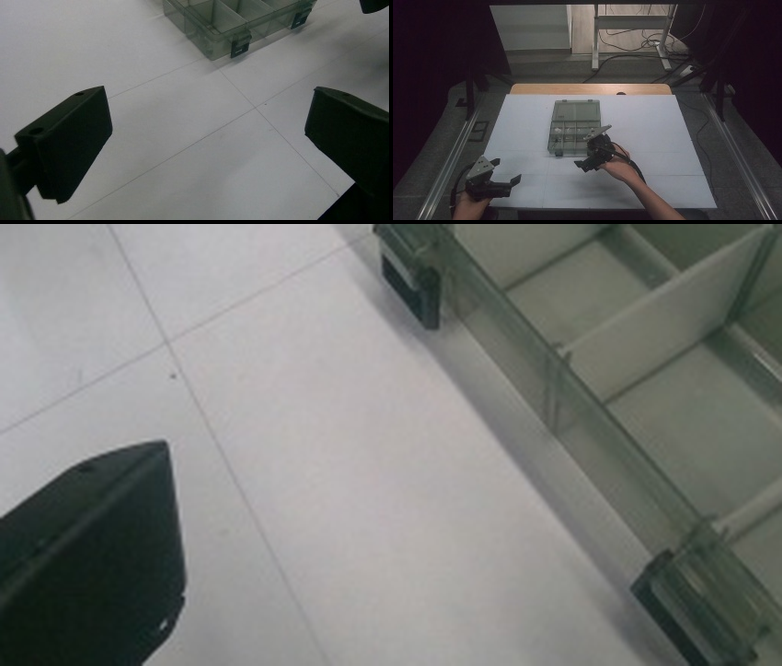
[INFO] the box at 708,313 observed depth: 0.167 metres
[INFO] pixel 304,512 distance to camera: 0.183 metres
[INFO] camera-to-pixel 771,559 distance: 0.156 metres
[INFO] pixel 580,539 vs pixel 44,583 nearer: Pixel 44,583
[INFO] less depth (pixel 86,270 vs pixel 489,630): Pixel 489,630
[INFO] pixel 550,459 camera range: 0.176 metres
